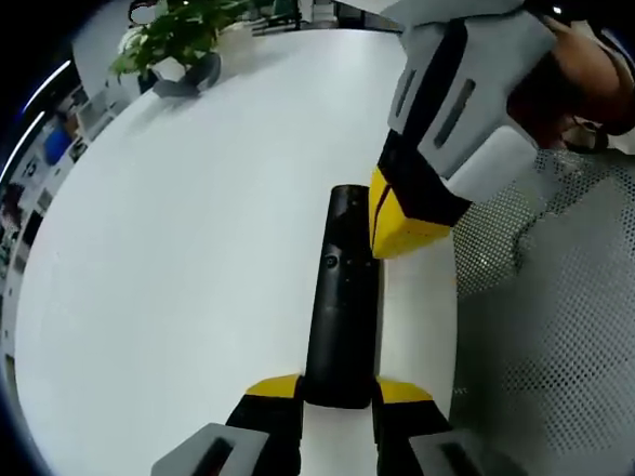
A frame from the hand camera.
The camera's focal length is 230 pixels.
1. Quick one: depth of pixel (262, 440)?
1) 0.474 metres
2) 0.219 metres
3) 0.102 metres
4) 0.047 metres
4)
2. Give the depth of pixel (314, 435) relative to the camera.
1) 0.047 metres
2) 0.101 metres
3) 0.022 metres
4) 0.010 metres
2)
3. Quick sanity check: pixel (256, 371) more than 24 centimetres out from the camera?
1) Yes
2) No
2)
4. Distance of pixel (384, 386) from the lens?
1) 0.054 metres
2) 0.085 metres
2)
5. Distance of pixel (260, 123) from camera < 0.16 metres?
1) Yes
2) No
2)
